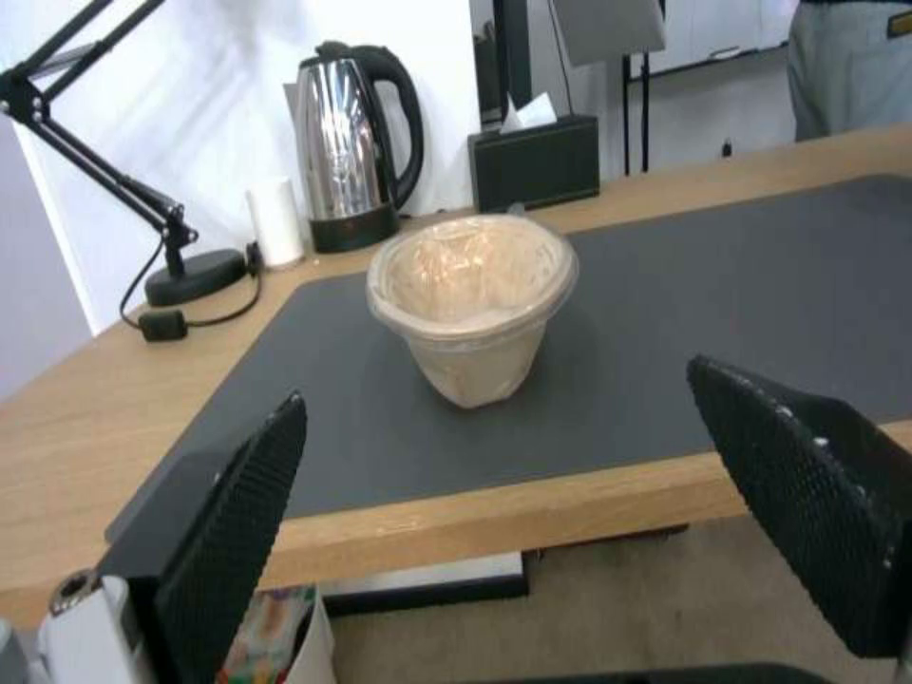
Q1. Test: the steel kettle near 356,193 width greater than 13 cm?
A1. Yes.

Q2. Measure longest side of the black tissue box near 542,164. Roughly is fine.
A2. 20 cm.

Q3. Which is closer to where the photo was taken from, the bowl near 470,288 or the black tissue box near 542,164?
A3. The bowl.

